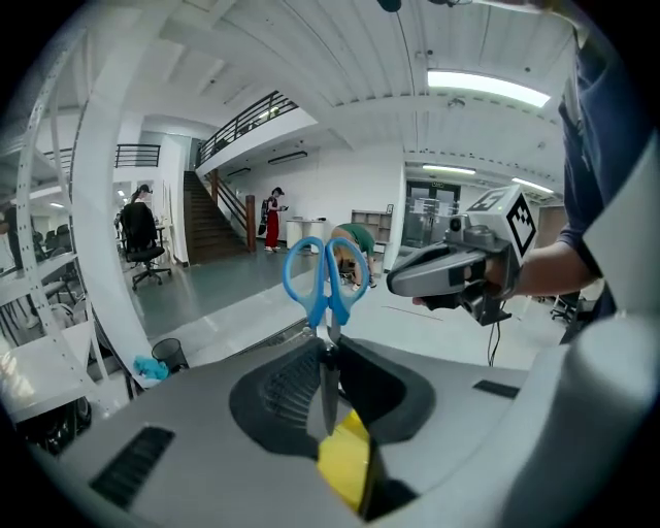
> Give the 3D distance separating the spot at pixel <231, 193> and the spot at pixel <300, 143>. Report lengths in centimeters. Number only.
216.4
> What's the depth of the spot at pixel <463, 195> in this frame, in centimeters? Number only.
392.6
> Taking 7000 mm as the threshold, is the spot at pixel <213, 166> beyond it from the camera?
Nope.
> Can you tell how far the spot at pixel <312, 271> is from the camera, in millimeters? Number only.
2478
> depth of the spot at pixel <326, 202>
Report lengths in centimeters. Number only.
359.6
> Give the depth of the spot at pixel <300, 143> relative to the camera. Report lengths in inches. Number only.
121.8
